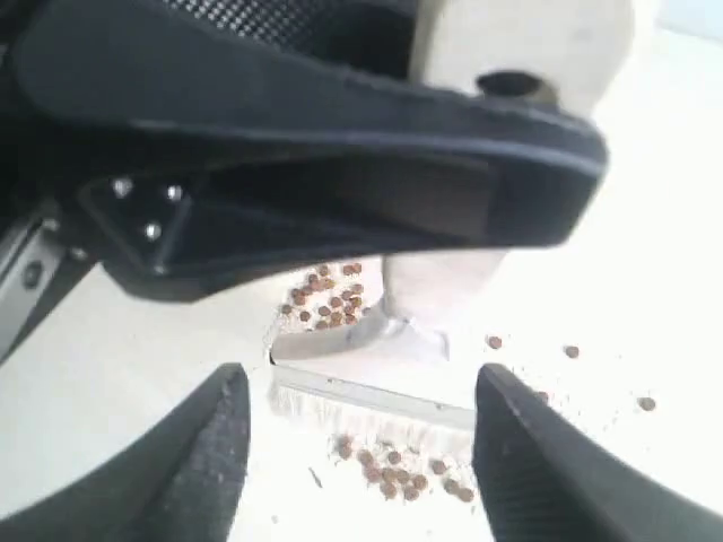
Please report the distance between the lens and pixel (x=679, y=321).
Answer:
~36 cm
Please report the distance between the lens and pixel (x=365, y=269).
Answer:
~42 cm
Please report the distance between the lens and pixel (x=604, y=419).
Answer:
~33 cm
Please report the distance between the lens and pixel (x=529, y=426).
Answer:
~9 cm
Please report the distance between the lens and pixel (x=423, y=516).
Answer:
~32 cm
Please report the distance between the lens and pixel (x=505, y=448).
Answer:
~10 cm
